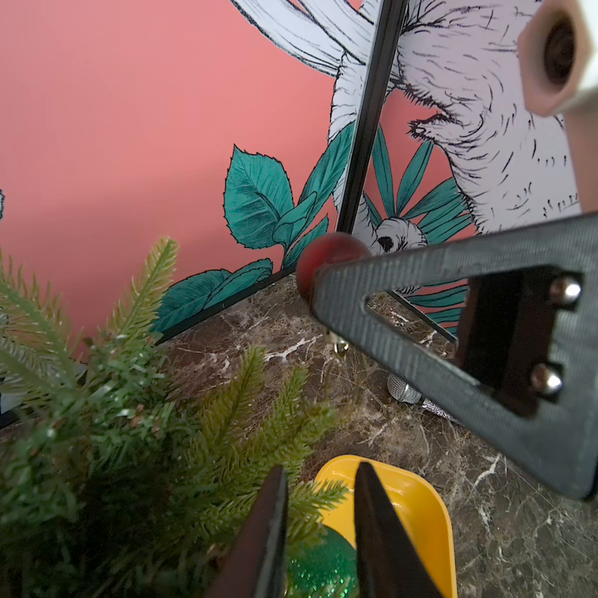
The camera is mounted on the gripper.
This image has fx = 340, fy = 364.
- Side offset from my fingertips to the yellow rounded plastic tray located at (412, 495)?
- Right: 118 millimeters.
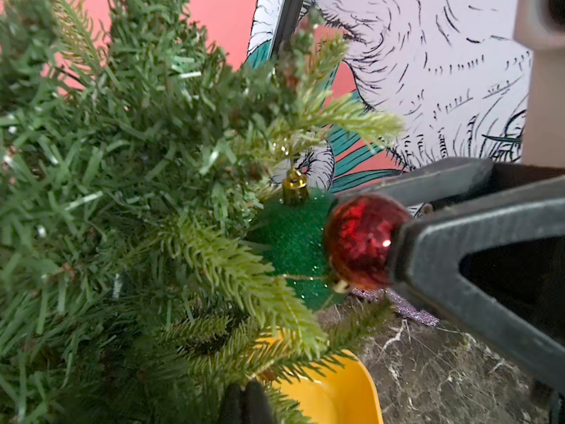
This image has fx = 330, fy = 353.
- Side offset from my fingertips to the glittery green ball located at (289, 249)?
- Right: 19 millimeters.
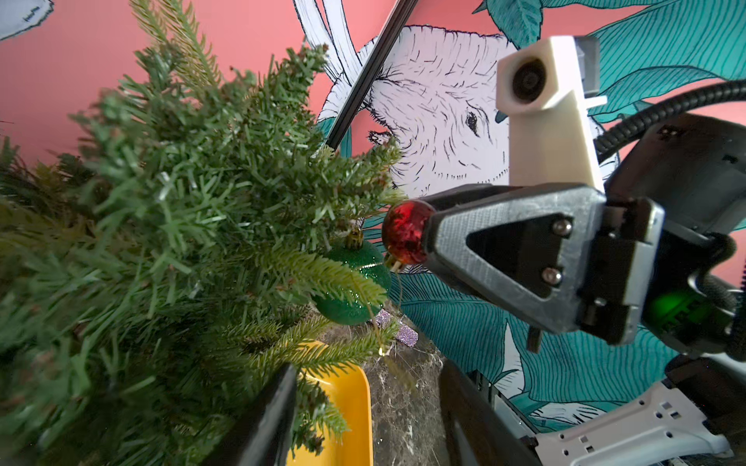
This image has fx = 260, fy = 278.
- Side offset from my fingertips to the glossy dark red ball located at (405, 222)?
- Right: 16 millimeters.
